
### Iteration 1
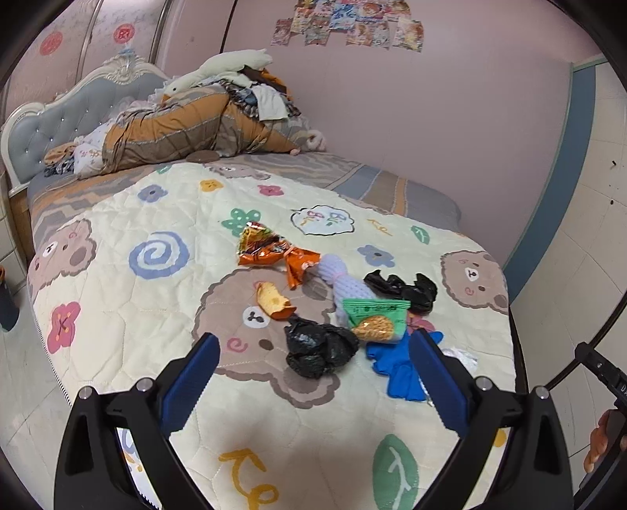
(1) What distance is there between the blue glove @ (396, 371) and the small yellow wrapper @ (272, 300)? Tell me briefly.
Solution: Estimated: 19 centimeters.
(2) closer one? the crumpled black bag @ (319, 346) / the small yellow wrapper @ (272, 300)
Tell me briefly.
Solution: Going with the crumpled black bag.
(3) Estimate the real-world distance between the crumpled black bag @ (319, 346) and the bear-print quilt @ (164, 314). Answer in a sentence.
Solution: It comes to 20 centimeters.

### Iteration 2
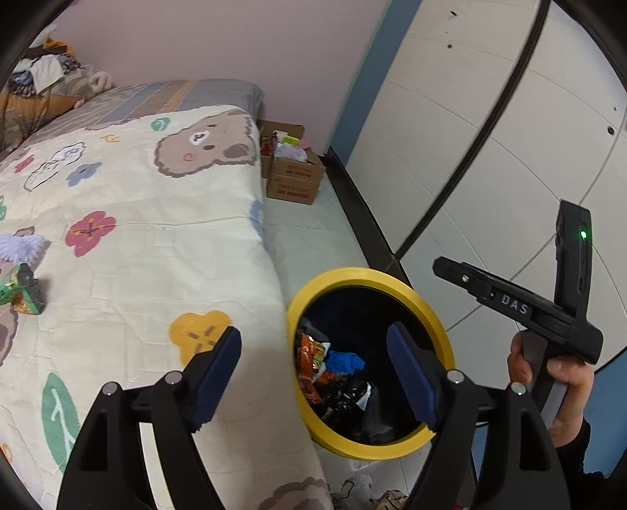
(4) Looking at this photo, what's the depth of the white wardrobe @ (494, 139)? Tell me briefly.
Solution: Depth: 51 centimeters.
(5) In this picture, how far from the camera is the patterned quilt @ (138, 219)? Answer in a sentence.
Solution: It's roughly 23 centimeters from the lens.
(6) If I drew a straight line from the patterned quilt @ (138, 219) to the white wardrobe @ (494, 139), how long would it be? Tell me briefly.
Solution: roughly 89 centimeters
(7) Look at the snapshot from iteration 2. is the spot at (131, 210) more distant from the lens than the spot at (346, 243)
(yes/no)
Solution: No.
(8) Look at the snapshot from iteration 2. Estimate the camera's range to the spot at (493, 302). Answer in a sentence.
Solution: That's 14 centimeters.
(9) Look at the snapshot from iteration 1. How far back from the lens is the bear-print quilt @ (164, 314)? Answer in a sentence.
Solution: I'd say 26 centimeters.
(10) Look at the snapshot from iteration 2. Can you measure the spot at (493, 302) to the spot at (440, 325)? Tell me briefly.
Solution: Estimated: 24 centimeters.
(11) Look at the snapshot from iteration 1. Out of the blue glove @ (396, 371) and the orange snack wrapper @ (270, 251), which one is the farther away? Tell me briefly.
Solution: The orange snack wrapper, by depth.
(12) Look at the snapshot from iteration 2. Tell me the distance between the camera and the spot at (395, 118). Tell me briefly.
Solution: 94 centimeters from the camera.
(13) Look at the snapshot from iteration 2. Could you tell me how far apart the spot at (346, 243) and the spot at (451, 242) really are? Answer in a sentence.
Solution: My estimate is 62 centimeters.
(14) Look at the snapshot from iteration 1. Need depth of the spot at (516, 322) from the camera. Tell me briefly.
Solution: 105 centimeters, roughly.
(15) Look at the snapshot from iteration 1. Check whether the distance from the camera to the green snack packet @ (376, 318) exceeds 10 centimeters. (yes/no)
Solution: Yes.
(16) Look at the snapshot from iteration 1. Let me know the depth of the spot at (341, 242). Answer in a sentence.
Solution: That's 50 centimeters.
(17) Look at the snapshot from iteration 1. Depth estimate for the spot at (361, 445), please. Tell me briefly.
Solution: About 18 centimeters from the camera.
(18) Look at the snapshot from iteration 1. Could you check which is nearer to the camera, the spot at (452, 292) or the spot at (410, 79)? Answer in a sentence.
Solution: The spot at (452, 292) is closer to the camera.
